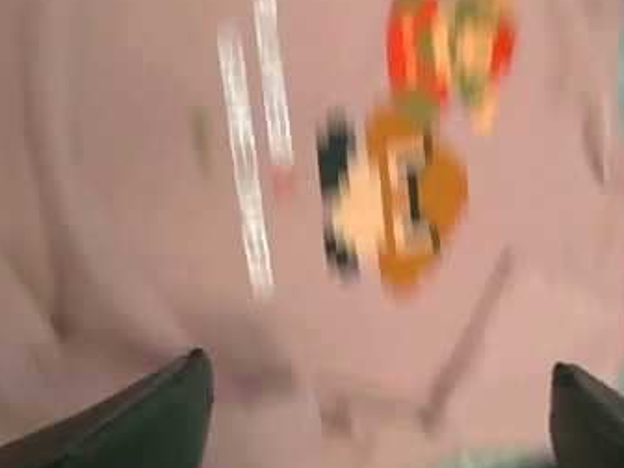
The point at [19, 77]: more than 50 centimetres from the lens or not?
Nope.
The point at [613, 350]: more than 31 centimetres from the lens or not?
Yep.
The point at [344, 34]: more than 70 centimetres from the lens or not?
Nope.
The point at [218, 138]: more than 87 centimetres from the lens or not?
Nope.
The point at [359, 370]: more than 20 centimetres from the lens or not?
Yep.
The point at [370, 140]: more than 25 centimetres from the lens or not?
Yep.
